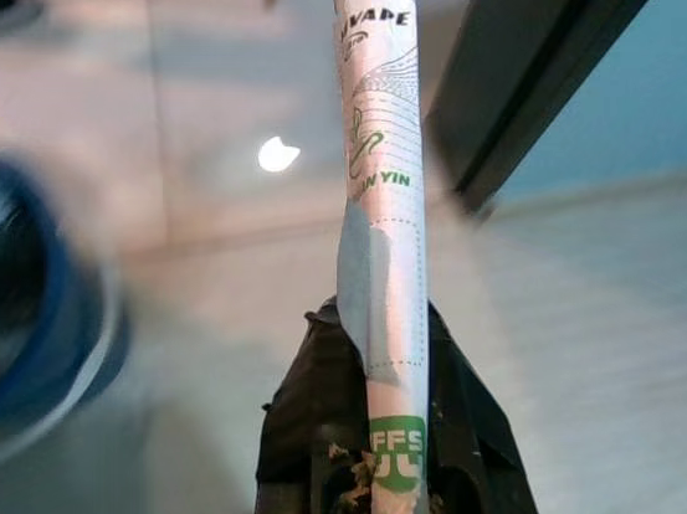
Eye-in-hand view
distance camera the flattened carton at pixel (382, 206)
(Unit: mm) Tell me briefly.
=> 71 millimetres or so.
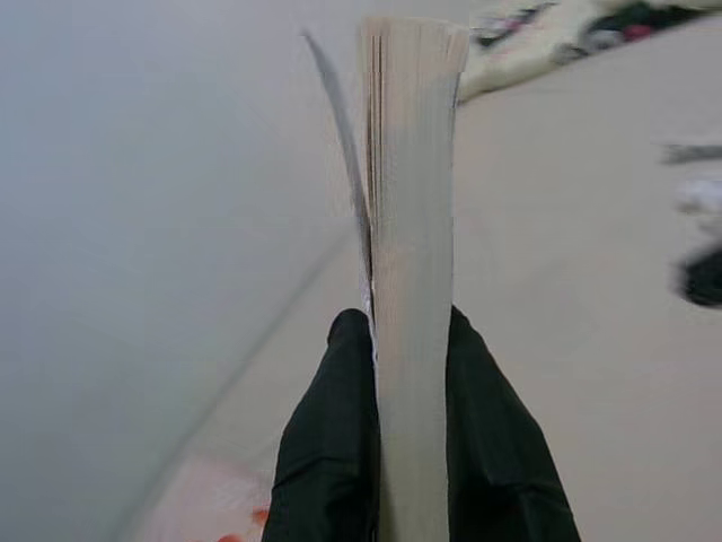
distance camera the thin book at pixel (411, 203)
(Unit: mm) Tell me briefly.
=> 83 millimetres or so.
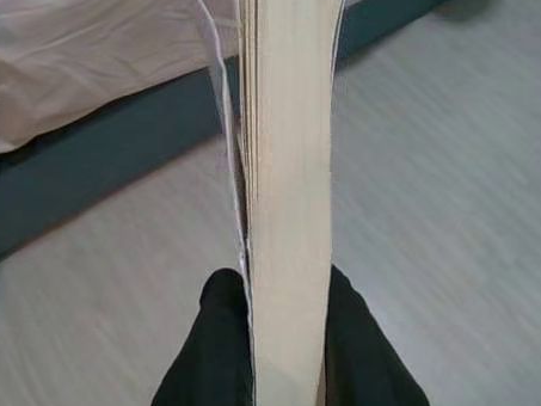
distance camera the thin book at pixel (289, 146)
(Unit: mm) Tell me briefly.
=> 95 millimetres or so.
